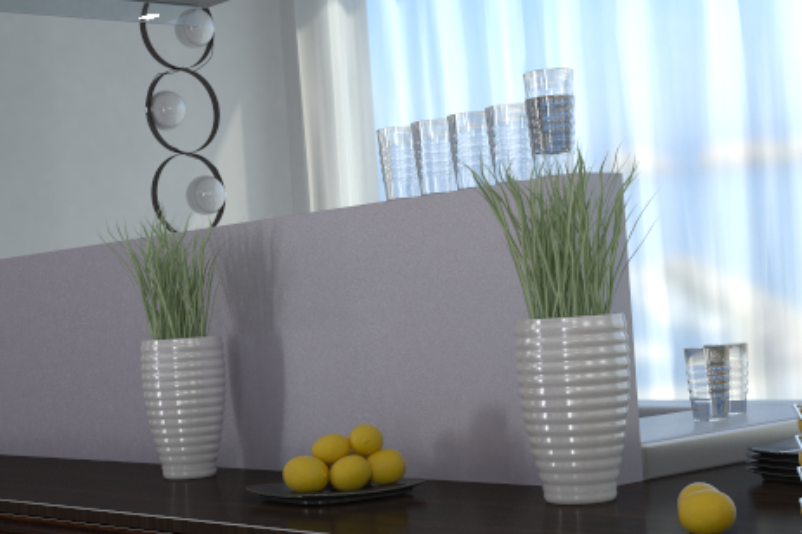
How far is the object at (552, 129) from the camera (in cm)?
225.9
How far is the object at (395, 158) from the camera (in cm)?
251.5
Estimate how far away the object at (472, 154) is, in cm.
238.7
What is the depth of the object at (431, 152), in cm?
245.1
